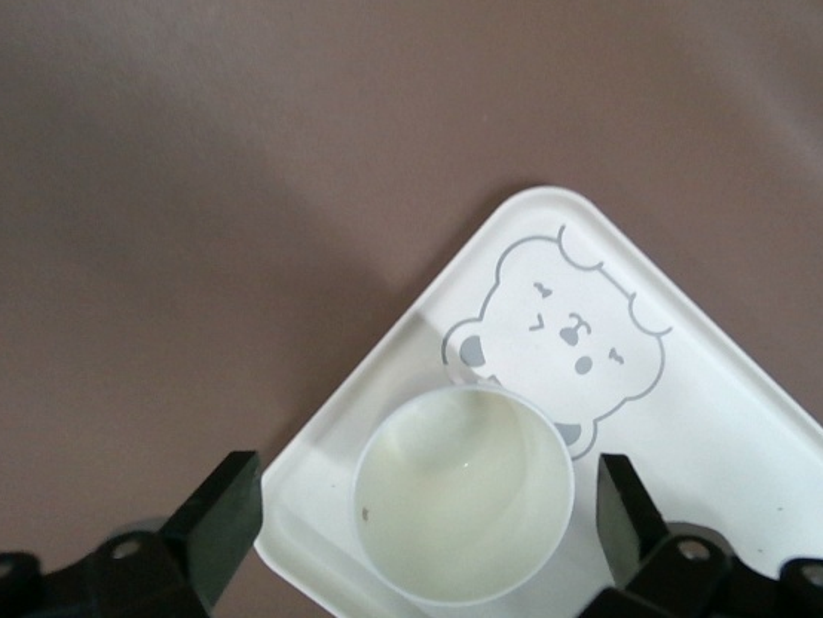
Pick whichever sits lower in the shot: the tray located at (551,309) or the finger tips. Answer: the finger tips
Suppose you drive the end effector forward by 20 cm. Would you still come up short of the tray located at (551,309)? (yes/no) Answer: no
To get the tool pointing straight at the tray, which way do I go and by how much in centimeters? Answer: 5.2 right, 3.2 up
